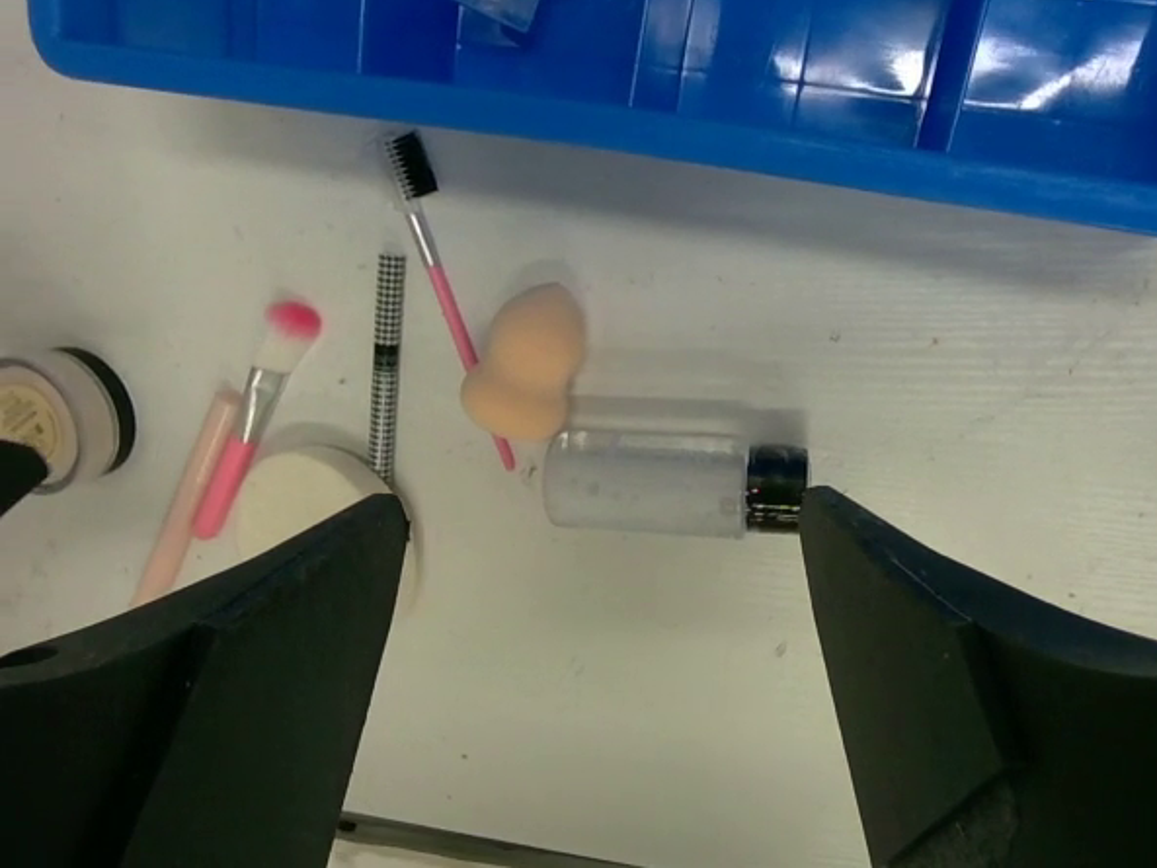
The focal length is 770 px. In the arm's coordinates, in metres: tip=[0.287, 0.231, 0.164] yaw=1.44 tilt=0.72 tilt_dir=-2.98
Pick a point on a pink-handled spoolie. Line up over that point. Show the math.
Pink-handled spoolie: at (434, 264)
Going straight down, the gripper lands at: (709, 388)
Error right in the picture ~ -0.104 m
Error up in the picture ~ 0.047 m
Picture right, in the arm's axes = (cos(yaw), sin(yaw)) = (cos(1.44), sin(1.44)) = (0.130, 0.991)
Picture up, in the arm's axes = (-sin(yaw), cos(yaw)) = (-0.991, 0.130)
Move = error right * picture right + error up * picture up = -0.104 * (0.130, 0.991) + 0.047 * (-0.991, 0.130) = (-0.060, -0.097) m
Goal = tip + move = (0.287, 0.231) + (-0.060, -0.097) = (0.227, 0.134) m
Length of the move = sqrt((-0.060)**2 + (-0.097)**2) = 0.114 m
Lined up before moving (within 0.02 m)? 0.114 >= 0.02, so no
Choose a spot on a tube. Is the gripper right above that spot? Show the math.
Tube: at (654, 480)
Going straight down, the gripper lands at: (709, 388)
Error right in the picture ~ -0.014 m
Error up in the picture ~ -0.026 m
Picture right, in the arm's axes = (cos(yaw), sin(yaw)) = (cos(1.44), sin(1.44)) = (0.130, 0.991)
Picture up, in the arm's axes = (-sin(yaw), cos(yaw)) = (-0.991, 0.130)
Move = error right * picture right + error up * picture up = -0.014 * (0.130, 0.991) + (-0.026) * (-0.991, 0.130) = (0.024, -0.017) m
Goal = tip + move = (0.287, 0.231) + (0.024, -0.017) = (0.311, 0.214) m
Length of the move = sqrt(0.024**2 + (-0.017)**2) = 0.029 m
Lined up (within 0.02 m)? 0.029 >= 0.02, so no
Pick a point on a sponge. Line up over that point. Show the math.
Sponge: at (523, 355)
Going straight down, the gripper lands at: (709, 388)
Error right in the picture ~ -0.059 m
Error up in the picture ~ 0.015 m
Picture right, in the arm's axes = (cos(yaw), sin(yaw)) = (cos(1.44), sin(1.44)) = (0.130, 0.991)
Picture up, in the arm's axes = (-sin(yaw), cos(yaw)) = (-0.991, 0.130)
Move = error right * picture right + error up * picture up = -0.059 * (0.130, 0.991) + 0.015 * (-0.991, 0.130) = (-0.023, -0.057) m
Goal = tip + move = (0.287, 0.231) + (-0.023, -0.057) = (0.264, 0.174) m
Length of the move = sqrt((-0.023)**2 + (-0.057)**2) = 0.061 m
Lined up before moving (within 0.02 m)? 0.061 >= 0.02, so no
